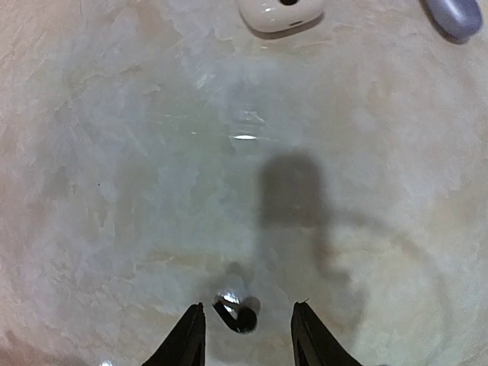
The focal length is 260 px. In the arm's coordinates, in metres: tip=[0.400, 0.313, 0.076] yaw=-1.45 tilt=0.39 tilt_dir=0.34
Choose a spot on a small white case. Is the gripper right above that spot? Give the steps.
Small white case: pixel (267, 15)
Spot straight below the gripper: (256, 260)
Gap right in the picture ≈ 0.011 m
Gap up in the picture ≈ 0.147 m
Picture right, in the arm's axes = (cos(yaw), sin(yaw)) = (cos(-1.45), sin(-1.45)) = (0.121, -0.993)
Picture up, in the arm's axes = (-sin(yaw), cos(yaw)) = (0.993, 0.121)
Move = gap right × picture right + gap up × picture up = 0.011 × (0.121, -0.993) + 0.147 × (0.993, 0.121) = (0.147, 0.007) m
Target = tip + move = (0.400, 0.313) + (0.147, 0.007) = (0.547, 0.320) m
Length of the move = √(0.147² + 0.007²) = 0.147 m
Lined up (within 0.02 m)? 0.147 ≥ 0.02, so no
